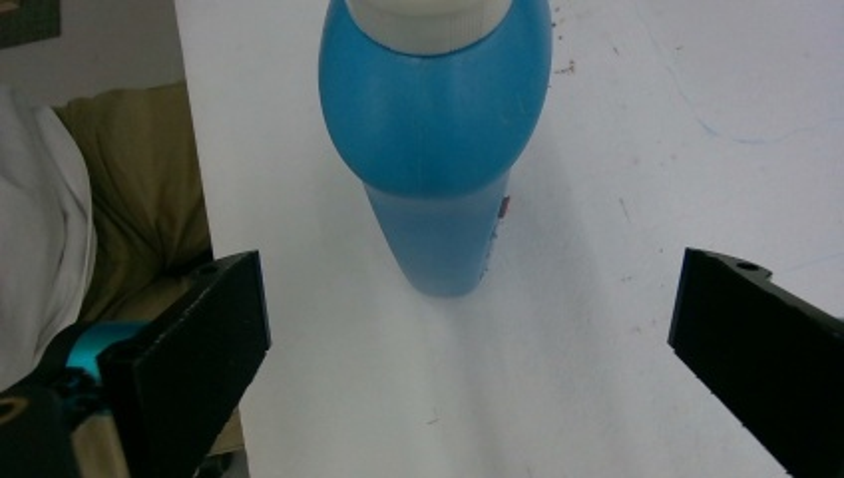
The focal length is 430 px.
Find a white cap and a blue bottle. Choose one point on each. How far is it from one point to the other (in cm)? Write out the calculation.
White cap: pixel (421, 26), depth ≈ 7.3 cm
Blue bottle: pixel (434, 64), depth ≈ 8.1 cm
Difference in the image plane ≈ 0.4 cm
Depth difference = 8.1 − 7.3 = 0.8 cm
Straight-line distance = √(difference in the image plane² + depth difference²) = √(0.4² + 0.8²) = 0.9 cm
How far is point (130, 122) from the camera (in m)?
0.41
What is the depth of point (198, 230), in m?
0.45
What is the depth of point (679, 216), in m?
0.24
